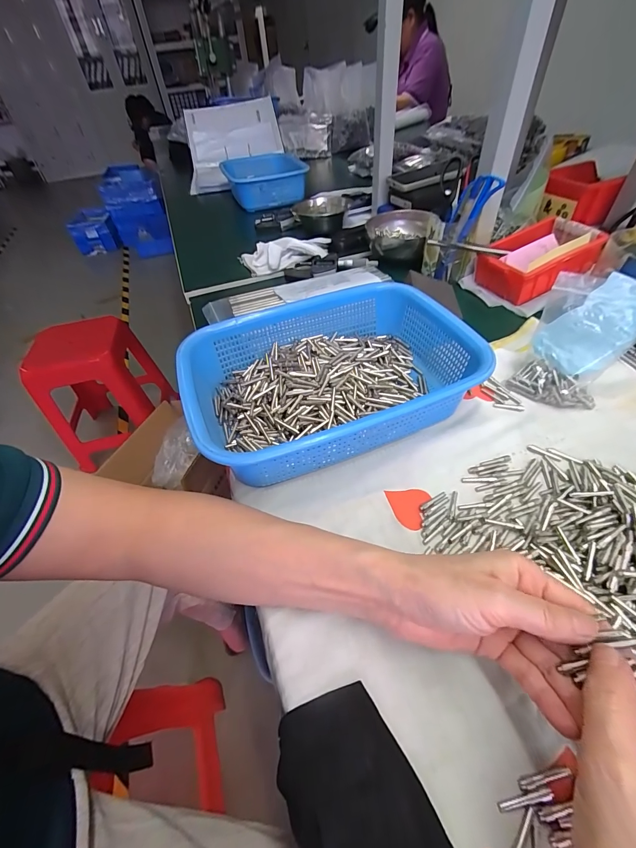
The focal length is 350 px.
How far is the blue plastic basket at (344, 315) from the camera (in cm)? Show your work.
Endpoints: (186, 426), (487, 343)
True size ≈ 33.5 cm
Size in the image = √((487 − 186)² + (426 − 343)²) = 312 px
Depth = focal length × true size / size in the image = 350 × 33.5 / 312 = 37.6 cm
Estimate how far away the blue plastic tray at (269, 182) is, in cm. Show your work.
Endpoints: (227, 181), (309, 168)
True size ≈ 23.5 cm
Size in the image = √((309 − 227)² + (181 − 168)²) = 83 px
Depth = focal length × true size / size in the image = 350 × 23.5 / 83 = 99.1 cm
